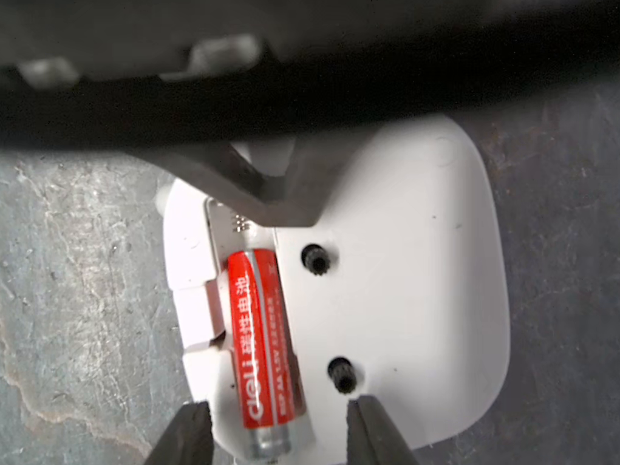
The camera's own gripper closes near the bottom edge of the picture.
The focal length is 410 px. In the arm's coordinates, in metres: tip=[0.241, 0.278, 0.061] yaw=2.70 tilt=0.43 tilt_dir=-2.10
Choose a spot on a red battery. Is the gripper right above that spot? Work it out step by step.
Red battery: at (261, 356)
Spot straight below the gripper: (279, 406)
Error right in the picture ≈ -0.006 m
Error up in the picture ≈ 0.012 m
Picture right, in the arm's axes = (cos(yaw), sin(yaw)) = (cos(2.70), sin(2.70)) = (-0.904, 0.427)
Picture up, in the arm's axes = (-sin(yaw), cos(yaw)) = (-0.427, -0.904)
Move = error right × picture right + error up × picture up = -0.006 × (-0.904, 0.427) + 0.012 × (-0.427, -0.904) = (0.000, -0.013) m
Goal = tip + move = (0.241, 0.278) + (0.000, -0.013) = (0.241, 0.265) m
Length of the move = √(0.000² + (-0.013)²) = 0.013 m
Lined up (within 0.02 m)? 0.013 < 0.02, so yes
